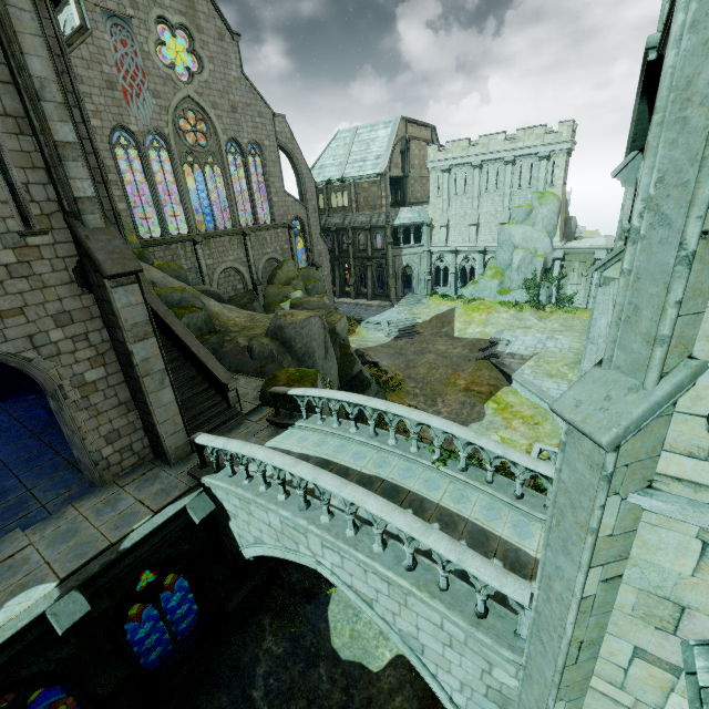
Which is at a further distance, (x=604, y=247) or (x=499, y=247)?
(x=499, y=247)

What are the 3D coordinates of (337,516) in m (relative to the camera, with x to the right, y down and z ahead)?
(-0.38, 3.61, 7.89)

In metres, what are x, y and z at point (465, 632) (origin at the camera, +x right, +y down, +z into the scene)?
(1.89, 4.71, 6.01)

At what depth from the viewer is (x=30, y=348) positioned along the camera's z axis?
28.7 feet

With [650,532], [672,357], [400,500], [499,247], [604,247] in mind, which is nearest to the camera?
[672,357]

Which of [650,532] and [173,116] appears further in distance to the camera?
[173,116]

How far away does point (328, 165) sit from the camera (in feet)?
149

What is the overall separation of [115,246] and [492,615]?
38.2ft

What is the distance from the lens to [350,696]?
10.6m

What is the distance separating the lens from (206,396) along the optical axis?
13.3 meters

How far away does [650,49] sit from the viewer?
237 inches

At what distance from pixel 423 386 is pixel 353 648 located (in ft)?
59.9

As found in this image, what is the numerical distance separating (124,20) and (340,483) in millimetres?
30960

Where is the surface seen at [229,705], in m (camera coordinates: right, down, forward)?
(-3.68, 10.35, 10.47)

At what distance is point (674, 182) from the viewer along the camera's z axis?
101 inches

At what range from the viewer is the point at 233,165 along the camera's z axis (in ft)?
118

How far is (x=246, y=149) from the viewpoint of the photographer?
1195 inches

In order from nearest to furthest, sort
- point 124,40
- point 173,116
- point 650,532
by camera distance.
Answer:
1. point 650,532
2. point 124,40
3. point 173,116

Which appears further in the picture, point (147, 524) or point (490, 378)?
point (490, 378)

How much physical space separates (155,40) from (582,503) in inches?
1328

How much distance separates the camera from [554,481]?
3.89 m

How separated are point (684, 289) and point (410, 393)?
78.8 feet

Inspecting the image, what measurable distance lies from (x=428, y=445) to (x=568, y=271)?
34101 mm
